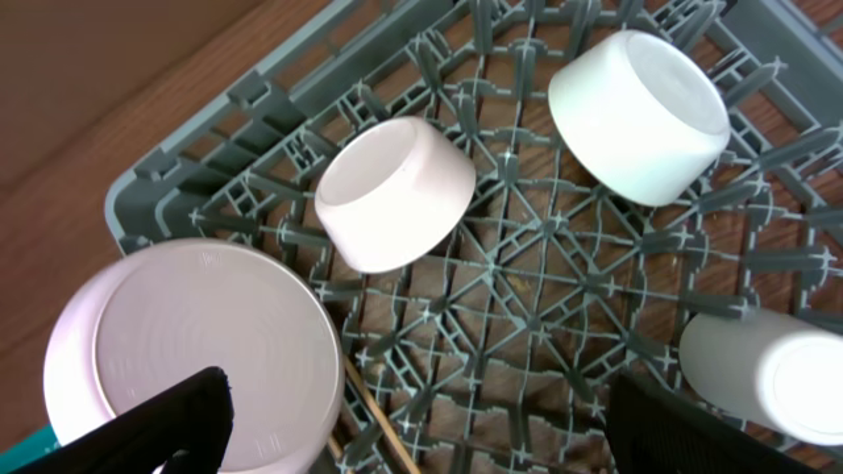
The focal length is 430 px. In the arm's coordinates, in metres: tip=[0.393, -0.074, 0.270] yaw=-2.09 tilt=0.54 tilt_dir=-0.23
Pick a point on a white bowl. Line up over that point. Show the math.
White bowl: pixel (198, 304)
Spot straight below the gripper: (473, 304)
Offset right in the picture ~ -0.169 m
Offset up in the picture ~ 0.005 m
Picture right, in the arm's axes = (cos(yaw), sin(yaw)) = (cos(-2.09), sin(-2.09)) = (-0.496, -0.868)
Picture up, in the arm's axes = (-sin(yaw), cos(yaw)) = (0.868, -0.496)
Move = offset right * picture right + offset up * picture up = -0.169 * (-0.496, -0.868) + 0.005 * (0.868, -0.496) = (0.088, 0.144) m
New position = tip + move = (0.393, -0.074) + (0.088, 0.144) = (0.481, 0.070) m
Length of the move = sqrt(0.088**2 + 0.144**2) = 0.169 m
Lined up before moving (within 0.02 m)? 0.169 >= 0.02, so no
